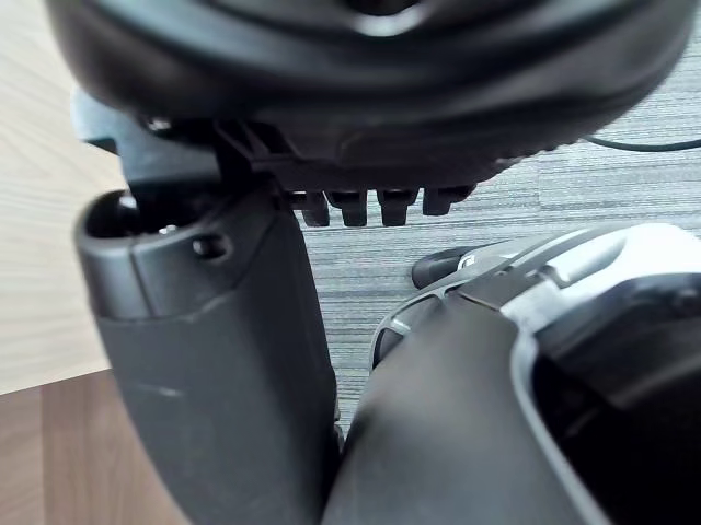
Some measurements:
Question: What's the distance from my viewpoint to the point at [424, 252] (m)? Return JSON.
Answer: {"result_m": 0.585}

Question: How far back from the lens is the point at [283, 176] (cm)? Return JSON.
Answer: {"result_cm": 6.6}

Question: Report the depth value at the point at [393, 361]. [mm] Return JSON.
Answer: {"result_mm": 97}

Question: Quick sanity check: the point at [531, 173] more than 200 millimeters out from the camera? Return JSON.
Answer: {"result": true}

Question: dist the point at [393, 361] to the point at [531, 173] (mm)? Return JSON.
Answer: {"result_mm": 573}

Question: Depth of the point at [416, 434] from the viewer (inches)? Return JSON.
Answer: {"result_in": 3.0}

